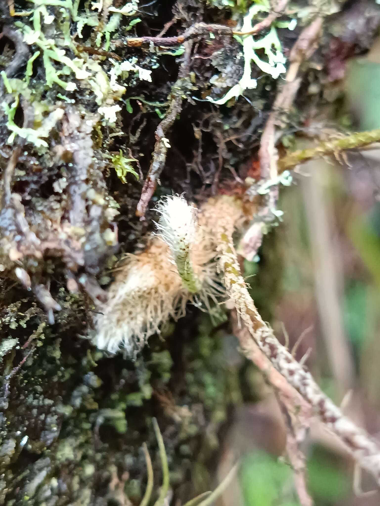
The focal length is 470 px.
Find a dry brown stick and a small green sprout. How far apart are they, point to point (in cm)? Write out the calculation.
Dry brown stick: pixel (163, 132), depth ~ 9.2 cm
Small green sprout: pixel (123, 167), depth ~ 9.3 cm
Offset in the image plane ~ 1.0 cm
Depth offset = 9.3 - 9.2 = 0.1 cm
Total distance = sqrt(offset in the image plane**2 + depth offset**2) = sqrt(1.0**2 + 0.1**2) = 1.0 cm
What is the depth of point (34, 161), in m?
0.087
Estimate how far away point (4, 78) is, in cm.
8.6
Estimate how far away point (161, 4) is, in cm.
9.4
